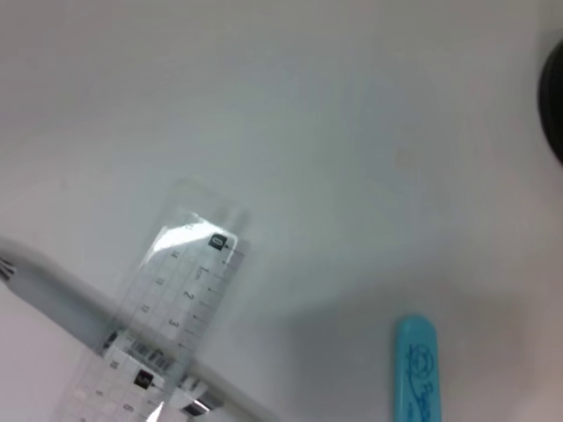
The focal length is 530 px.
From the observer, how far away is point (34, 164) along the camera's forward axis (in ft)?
0.633

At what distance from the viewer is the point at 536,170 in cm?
20.6

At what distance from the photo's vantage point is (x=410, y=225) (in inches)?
7.83

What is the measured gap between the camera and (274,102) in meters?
0.204

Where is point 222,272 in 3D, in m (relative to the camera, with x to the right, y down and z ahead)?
(-0.022, 0.020, 0.178)

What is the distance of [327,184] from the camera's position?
200 millimetres

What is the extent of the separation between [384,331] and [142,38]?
14.2 cm

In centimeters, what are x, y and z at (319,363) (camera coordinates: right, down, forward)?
(1.1, 5.3, 18.7)

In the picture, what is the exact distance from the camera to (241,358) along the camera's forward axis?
0.186 meters

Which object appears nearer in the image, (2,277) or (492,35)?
(2,277)

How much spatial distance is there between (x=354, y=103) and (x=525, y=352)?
0.364 feet

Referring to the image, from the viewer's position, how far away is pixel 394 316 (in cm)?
19.2

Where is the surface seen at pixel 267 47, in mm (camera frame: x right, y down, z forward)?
(-8, -64, 208)

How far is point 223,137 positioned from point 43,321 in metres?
0.089

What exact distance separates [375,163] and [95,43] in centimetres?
11.5

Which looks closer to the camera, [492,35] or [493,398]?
[493,398]

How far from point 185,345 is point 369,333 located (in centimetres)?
6.5

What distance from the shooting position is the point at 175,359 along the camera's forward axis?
0.179 meters

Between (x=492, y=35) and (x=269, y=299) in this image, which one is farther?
(x=492, y=35)

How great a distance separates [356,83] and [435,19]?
4.2 centimetres

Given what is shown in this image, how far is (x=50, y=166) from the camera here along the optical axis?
193mm
